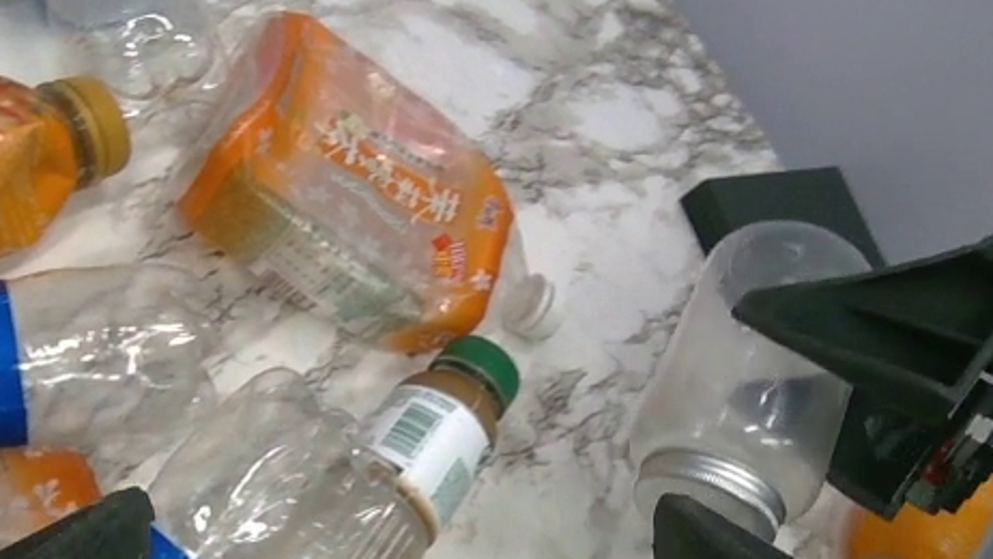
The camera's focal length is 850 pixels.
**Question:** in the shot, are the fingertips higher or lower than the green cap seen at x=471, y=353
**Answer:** lower

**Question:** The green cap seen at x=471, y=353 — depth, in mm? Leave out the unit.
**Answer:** 371

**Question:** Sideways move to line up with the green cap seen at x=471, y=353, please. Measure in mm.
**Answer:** right 21

